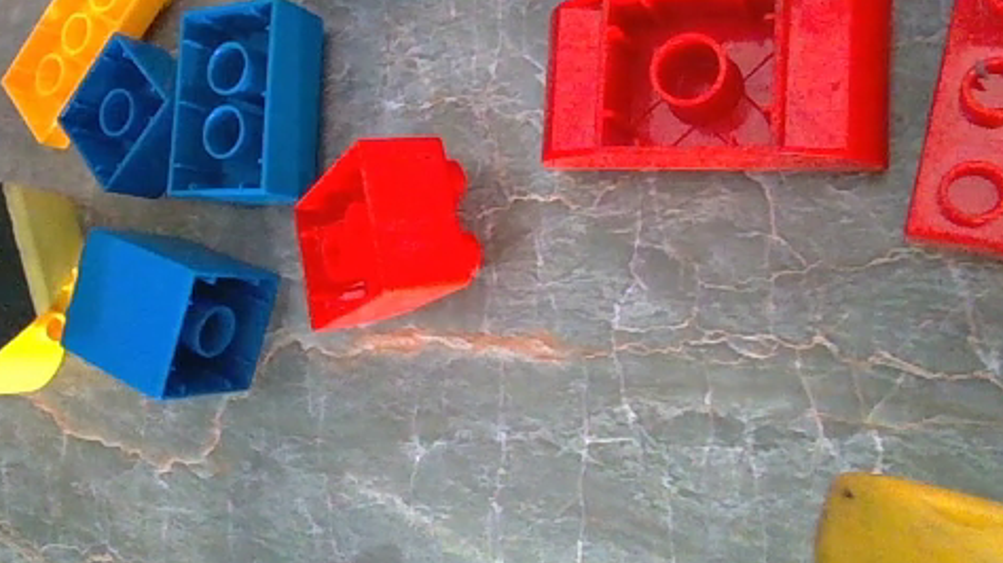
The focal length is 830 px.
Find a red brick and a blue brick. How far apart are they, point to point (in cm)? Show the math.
Red brick: pixel (379, 233), depth ~ 16.0 cm
Blue brick: pixel (168, 314), depth ~ 19.1 cm
Difference in the image plane ~ 5.3 cm
Depth difference = 19.1 - 16.0 = 3.1 cm
Distance = sqrt(difference in the image plane**2 + depth difference**2) = sqrt(5.3**2 + 3.1**2) = 6.1 cm
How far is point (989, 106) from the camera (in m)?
0.126
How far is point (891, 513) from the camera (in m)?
0.081
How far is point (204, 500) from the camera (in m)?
0.219
